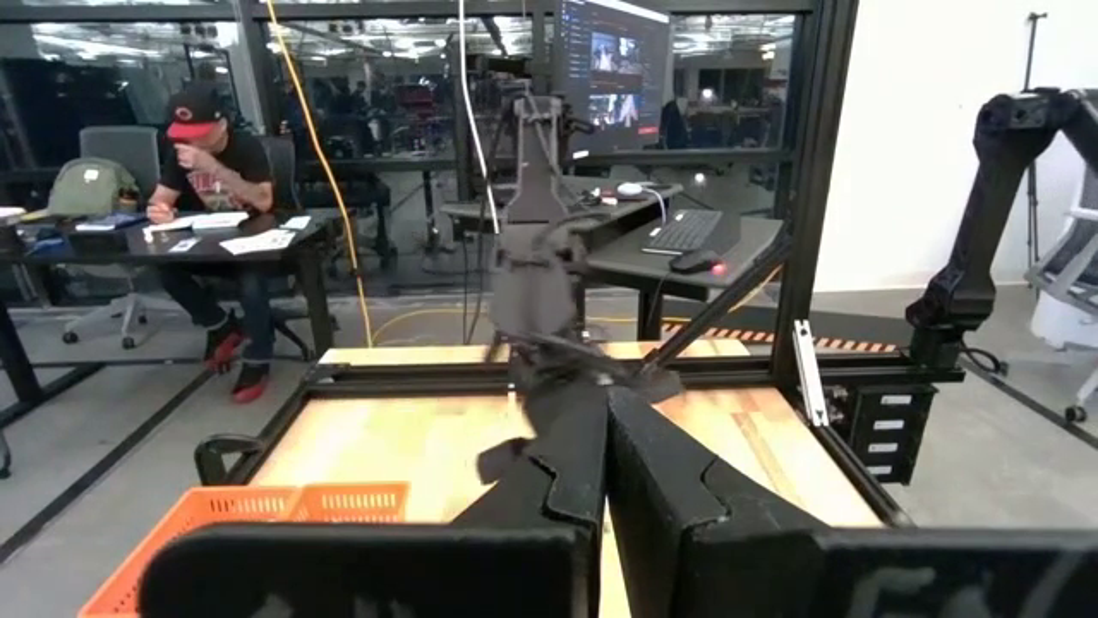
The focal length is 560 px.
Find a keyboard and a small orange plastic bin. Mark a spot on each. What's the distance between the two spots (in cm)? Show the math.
Keyboard: pixel (680, 237), depth ~ 127.7 cm
Small orange plastic bin: pixel (326, 503), depth ~ 56.4 cm
Offset across the image ~ 64.0 cm
Depth offset = 127.7 - 56.4 = 71.3 cm
Straight-line distance = sqrt(offset across the image**2 + depth offset**2) = sqrt(64.0**2 + 71.3**2) = 95.8 cm
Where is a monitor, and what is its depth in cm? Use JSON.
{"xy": [611, 33], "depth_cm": 127.4}
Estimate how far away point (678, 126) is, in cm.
344.7
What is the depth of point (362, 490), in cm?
56.2
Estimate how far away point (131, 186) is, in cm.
266.4
